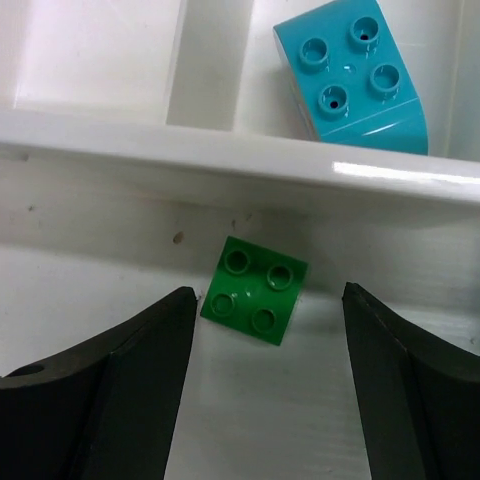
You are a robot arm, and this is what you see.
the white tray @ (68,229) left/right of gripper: Left
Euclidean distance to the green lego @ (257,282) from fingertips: 10mm
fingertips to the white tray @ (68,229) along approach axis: 34mm
